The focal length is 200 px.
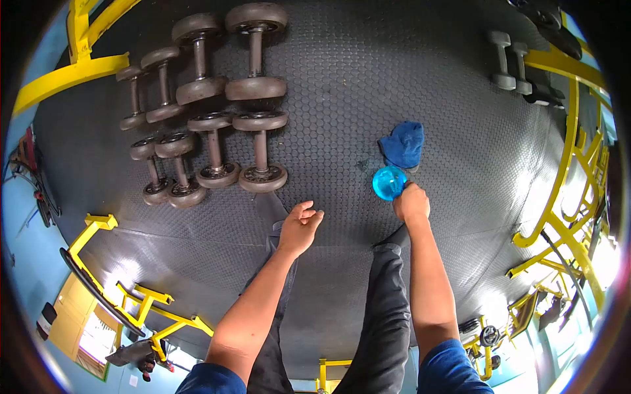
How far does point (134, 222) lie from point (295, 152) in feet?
3.268

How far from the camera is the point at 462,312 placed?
1.508 metres

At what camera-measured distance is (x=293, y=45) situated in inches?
17.25

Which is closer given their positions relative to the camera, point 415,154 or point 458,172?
point 415,154

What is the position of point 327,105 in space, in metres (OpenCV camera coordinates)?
(0.036, -0.238, 0.526)

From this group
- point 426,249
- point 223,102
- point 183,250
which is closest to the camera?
point 426,249

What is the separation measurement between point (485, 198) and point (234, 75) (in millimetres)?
1087

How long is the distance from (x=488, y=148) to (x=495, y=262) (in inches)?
41.32

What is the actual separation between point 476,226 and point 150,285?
2374 mm

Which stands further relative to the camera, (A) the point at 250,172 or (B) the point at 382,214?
(B) the point at 382,214

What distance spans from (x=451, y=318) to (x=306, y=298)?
90.3 cm

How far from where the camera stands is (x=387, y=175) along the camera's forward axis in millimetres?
544

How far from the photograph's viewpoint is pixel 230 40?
16.18 inches

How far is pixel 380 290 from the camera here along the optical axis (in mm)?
570

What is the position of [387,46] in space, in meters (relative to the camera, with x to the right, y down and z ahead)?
(0.206, -0.406, 0.431)

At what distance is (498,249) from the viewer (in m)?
0.915

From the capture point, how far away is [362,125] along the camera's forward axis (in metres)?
0.552

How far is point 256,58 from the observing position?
391mm

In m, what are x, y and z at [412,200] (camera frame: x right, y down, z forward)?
(0.199, 0.017, 0.375)

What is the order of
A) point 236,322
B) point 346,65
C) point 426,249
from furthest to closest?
point 346,65 > point 426,249 > point 236,322

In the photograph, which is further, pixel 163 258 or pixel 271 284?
pixel 163 258

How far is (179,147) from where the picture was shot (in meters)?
0.470

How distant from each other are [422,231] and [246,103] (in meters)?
0.552
